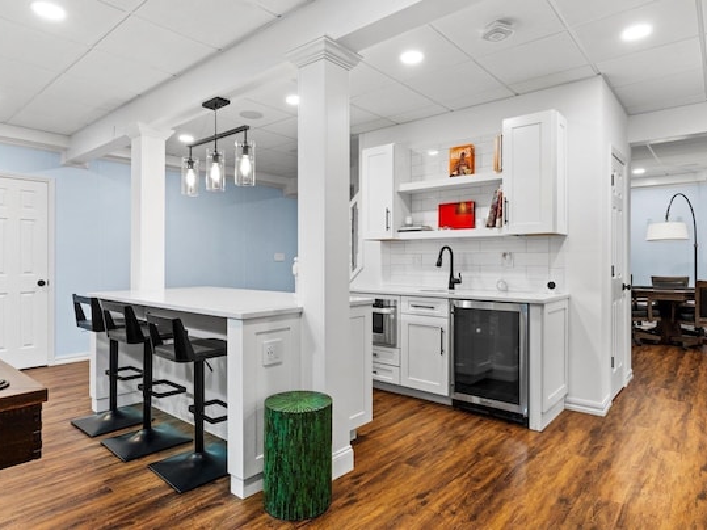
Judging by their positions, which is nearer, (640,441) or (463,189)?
(640,441)

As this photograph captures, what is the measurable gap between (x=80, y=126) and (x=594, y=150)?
16.1 feet

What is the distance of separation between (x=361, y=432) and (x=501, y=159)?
7.96 ft

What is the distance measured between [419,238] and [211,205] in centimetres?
372

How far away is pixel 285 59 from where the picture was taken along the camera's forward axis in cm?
270

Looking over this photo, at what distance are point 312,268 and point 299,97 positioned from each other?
972 mm

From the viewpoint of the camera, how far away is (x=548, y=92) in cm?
378

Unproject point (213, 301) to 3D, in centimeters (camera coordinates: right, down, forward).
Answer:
(-85, 22, 284)

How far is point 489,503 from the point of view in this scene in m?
2.27

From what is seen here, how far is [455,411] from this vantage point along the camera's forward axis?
143 inches

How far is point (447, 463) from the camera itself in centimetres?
271

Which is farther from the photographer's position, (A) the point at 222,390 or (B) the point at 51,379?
(B) the point at 51,379

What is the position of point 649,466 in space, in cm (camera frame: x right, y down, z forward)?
(171, 116, 267)

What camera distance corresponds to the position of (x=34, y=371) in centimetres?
506

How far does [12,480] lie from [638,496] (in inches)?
128

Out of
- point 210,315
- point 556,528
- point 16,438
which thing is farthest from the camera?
point 210,315

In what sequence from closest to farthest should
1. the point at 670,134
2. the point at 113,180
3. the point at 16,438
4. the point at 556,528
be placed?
the point at 16,438 < the point at 556,528 < the point at 670,134 < the point at 113,180

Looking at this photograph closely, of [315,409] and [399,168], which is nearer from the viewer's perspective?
[315,409]

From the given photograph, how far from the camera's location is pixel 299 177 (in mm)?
2643

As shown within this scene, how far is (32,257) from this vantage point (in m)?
5.24

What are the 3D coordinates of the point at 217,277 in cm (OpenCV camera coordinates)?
(-204, 19, 701)

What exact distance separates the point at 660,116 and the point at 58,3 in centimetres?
472

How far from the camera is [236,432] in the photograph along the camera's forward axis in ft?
7.66
